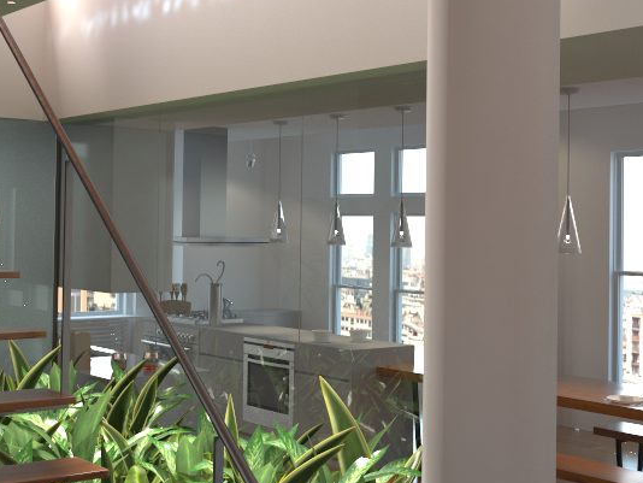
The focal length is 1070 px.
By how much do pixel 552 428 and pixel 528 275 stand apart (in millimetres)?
381

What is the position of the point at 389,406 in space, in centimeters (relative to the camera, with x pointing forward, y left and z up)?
(414, -26, -63)

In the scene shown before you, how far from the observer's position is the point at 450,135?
2545 mm

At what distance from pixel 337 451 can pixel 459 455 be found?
83 cm

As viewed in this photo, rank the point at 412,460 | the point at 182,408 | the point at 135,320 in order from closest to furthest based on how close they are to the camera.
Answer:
the point at 412,460 → the point at 182,408 → the point at 135,320

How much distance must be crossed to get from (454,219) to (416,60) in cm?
141

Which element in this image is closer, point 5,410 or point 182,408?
point 5,410

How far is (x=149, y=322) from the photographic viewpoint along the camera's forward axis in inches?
219

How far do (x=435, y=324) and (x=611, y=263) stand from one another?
6.60 m

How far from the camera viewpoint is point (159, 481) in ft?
14.1

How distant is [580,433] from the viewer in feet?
29.2

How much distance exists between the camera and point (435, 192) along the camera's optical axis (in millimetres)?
2592

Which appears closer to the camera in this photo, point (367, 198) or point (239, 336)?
point (367, 198)

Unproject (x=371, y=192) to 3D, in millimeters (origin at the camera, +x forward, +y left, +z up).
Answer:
(4225, -198, 196)

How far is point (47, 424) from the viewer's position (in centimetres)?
418

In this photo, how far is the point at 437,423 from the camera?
2580 mm

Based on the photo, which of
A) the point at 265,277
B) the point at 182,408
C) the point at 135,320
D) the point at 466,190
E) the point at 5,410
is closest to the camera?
the point at 466,190

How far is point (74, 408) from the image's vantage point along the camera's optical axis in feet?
16.2

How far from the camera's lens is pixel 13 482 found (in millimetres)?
2686

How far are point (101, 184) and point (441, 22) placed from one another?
148 inches

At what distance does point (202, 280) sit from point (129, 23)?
4.60ft

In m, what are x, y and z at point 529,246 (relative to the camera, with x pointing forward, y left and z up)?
(2.51, -0.49, -0.01)

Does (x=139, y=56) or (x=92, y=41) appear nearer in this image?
(x=139, y=56)
